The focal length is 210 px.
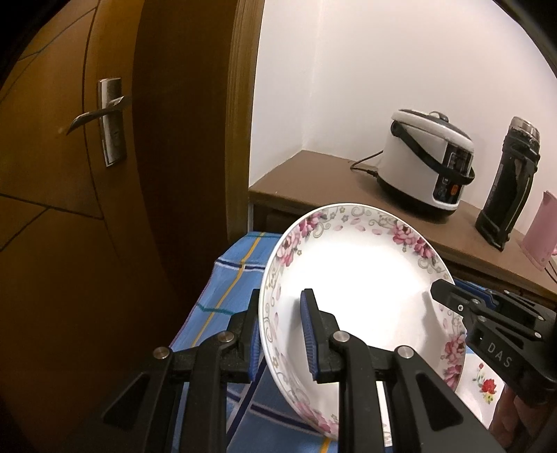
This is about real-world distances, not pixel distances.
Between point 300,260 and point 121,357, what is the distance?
21.08 inches

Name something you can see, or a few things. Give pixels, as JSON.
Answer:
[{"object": "metal handle", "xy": [101, 118]}]

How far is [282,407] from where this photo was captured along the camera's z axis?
0.145 metres

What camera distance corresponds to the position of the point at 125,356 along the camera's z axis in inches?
14.70

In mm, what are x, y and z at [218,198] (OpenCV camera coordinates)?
(-93, -63, 306)

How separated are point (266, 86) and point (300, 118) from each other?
283mm

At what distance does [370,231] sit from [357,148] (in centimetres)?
57.0

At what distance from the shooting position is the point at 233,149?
0.897 ft

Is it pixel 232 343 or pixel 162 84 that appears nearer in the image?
pixel 232 343

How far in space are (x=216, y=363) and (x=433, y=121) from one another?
0.444 m

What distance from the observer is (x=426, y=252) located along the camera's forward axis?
0.161m

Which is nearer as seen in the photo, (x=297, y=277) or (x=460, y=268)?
(x=297, y=277)

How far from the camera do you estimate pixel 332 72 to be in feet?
1.657

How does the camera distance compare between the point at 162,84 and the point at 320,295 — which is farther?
the point at 162,84

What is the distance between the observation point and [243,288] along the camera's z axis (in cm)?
25.3

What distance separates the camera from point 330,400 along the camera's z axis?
3.71 inches

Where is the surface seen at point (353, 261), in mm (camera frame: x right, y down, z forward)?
(57, 16, 158)

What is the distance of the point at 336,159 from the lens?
631mm
